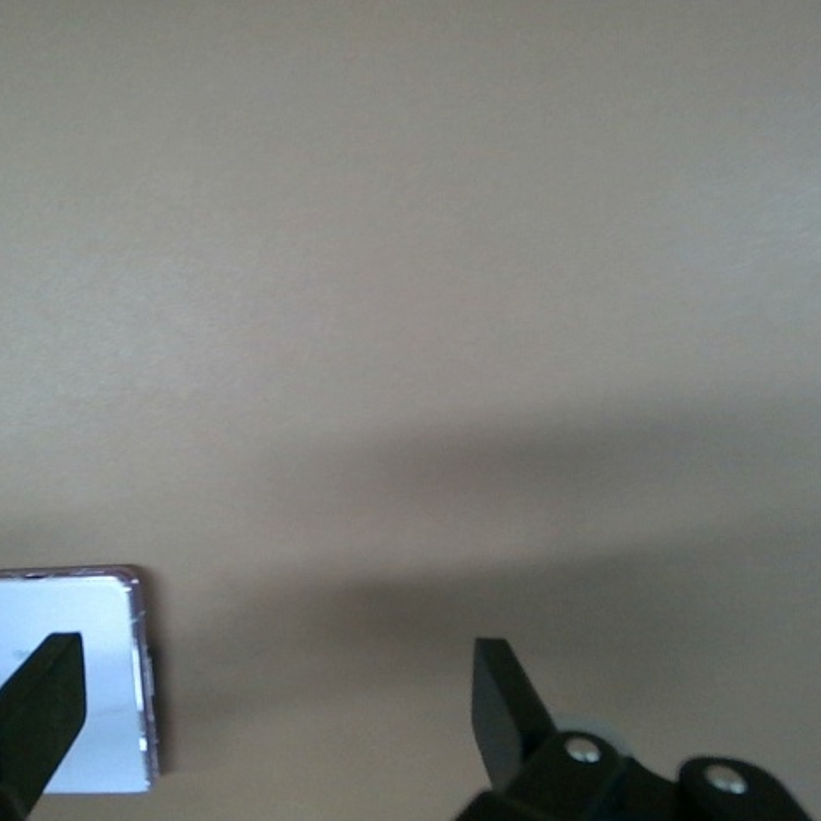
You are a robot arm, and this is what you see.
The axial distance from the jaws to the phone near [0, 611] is 3.3in.
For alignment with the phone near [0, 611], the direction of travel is left.
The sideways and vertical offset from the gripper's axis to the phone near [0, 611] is 4.4in left and 1.0in down.
